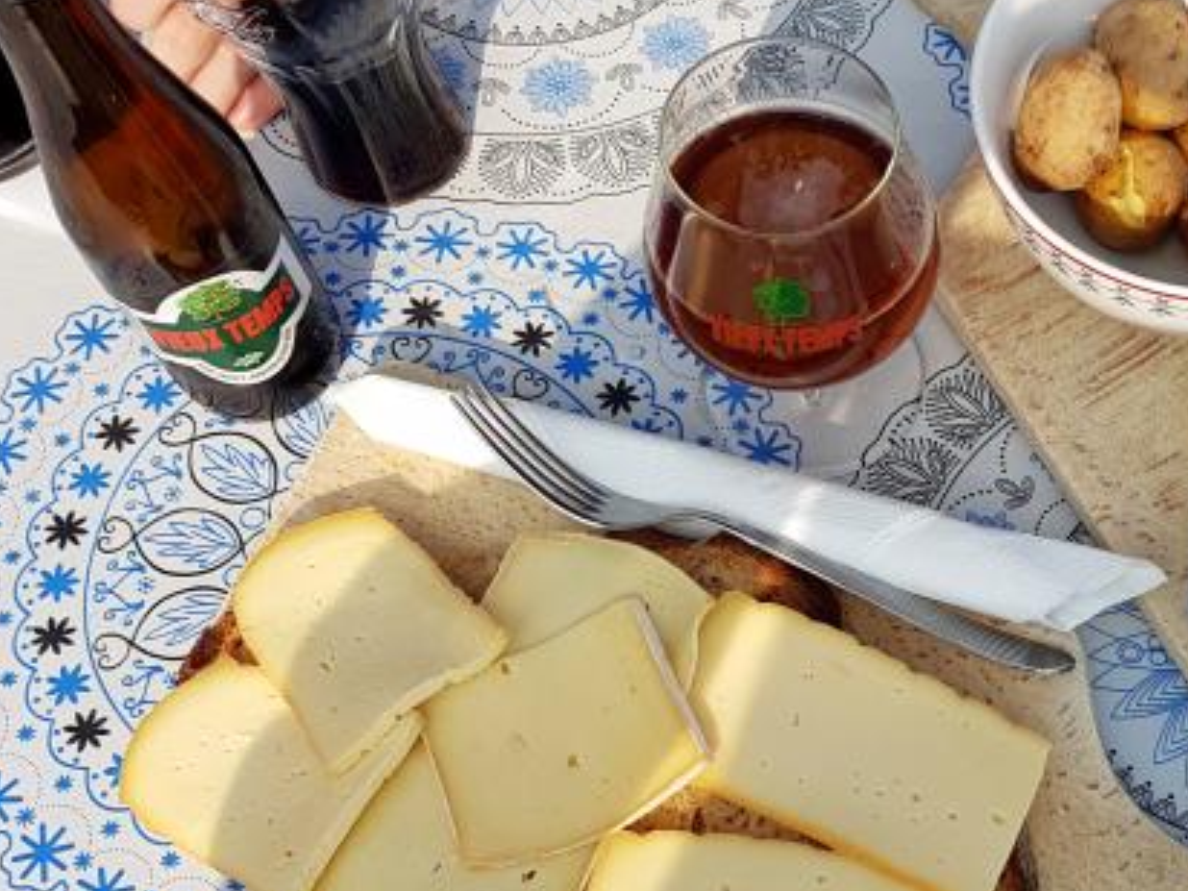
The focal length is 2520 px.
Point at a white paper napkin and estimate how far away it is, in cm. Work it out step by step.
Location: (782, 508)
Endpoints: (338, 393), (1157, 583)
Size in the image = √((1157 - 338)² + (583 - 393)²) = 841 px
True size ≈ 24.4 cm
Depth = focal length × true size / size in the image = 2520 × 24.4 / 841 = 73.1 cm
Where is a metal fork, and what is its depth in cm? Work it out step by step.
Location: (710, 526)
Endpoints: (457, 405), (1068, 670)
Size in the image = √((1068 - 457)² + (670 - 405)²) = 666 px
True size ≈ 19.4 cm
Depth = focal length × true size / size in the image = 2520 × 19.4 / 666 = 73.4 cm
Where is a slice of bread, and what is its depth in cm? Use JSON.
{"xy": [713, 811], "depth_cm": 71.6}
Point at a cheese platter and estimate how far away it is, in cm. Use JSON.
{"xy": [699, 797], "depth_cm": 71.6}
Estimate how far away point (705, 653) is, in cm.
71.0
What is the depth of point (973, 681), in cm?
73.4
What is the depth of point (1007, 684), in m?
0.732
